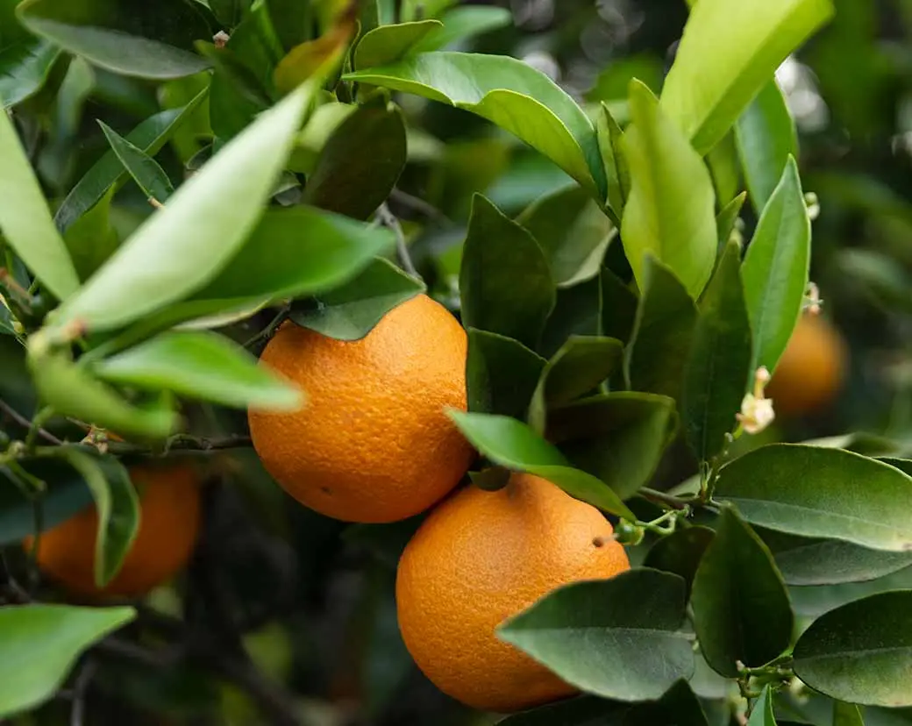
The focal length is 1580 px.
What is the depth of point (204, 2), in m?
0.547
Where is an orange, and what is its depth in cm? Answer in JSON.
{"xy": [496, 586], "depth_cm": 50.7}
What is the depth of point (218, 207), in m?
0.402
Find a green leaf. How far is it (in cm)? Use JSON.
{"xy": [195, 221], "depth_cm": 40.2}
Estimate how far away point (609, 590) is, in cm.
49.3
